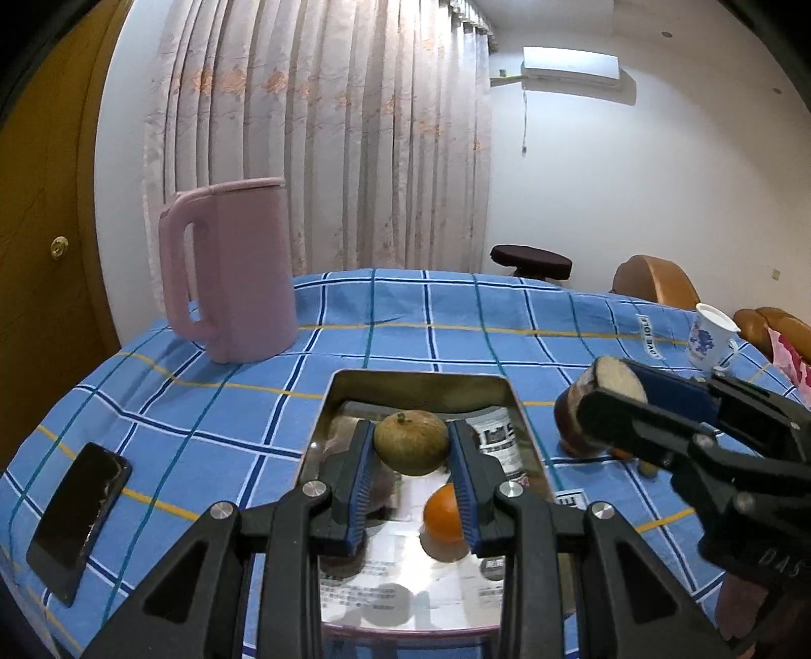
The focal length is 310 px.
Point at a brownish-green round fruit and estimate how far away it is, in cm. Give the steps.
Pixel: (412, 442)
Edge pixels: (411, 410), (411, 475)
Size in the image = 475 - 410 = 65 px
True size: about 2.4 cm
Distance = focal length * true size / size in the image = 310 * 2.4 / 65 = 11.4 cm
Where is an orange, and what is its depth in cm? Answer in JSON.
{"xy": [440, 513], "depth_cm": 15.9}
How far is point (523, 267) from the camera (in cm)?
201.8
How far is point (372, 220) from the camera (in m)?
1.377
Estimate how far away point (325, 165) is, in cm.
106.8
